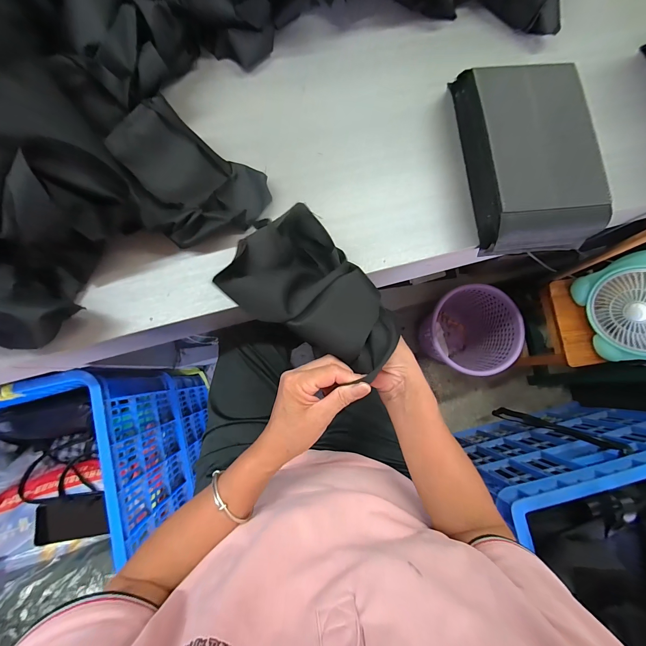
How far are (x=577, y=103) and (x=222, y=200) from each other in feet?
1.67

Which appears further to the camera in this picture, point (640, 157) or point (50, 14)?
point (640, 157)

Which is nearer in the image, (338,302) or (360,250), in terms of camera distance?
(338,302)

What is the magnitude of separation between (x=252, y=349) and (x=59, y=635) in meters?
0.38

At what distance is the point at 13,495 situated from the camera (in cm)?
64.6

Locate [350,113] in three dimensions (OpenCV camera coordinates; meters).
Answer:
(0.044, -0.334, 0.482)

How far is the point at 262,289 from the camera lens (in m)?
0.28

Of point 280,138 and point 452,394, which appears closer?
point 280,138

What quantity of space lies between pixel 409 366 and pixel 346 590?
0.21 metres

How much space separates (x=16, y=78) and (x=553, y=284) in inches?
41.50

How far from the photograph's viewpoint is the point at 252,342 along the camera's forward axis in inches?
21.85

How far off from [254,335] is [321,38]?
506 mm

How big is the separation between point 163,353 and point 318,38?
777 millimetres

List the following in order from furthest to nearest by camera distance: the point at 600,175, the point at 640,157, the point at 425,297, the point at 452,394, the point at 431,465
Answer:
the point at 452,394
the point at 425,297
the point at 640,157
the point at 600,175
the point at 431,465

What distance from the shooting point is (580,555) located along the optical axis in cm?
49.7

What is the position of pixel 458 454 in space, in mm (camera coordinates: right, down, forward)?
(158, 153, 352)

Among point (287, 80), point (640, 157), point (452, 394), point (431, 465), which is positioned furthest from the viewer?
point (452, 394)

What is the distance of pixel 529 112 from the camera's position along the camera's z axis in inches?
16.33

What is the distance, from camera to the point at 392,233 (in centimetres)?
46.4

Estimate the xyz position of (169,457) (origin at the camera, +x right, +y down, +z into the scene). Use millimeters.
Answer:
(-380, 332, 748)

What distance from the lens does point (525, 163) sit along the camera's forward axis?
40.4cm

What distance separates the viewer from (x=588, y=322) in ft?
2.47

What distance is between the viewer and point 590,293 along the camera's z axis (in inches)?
28.68
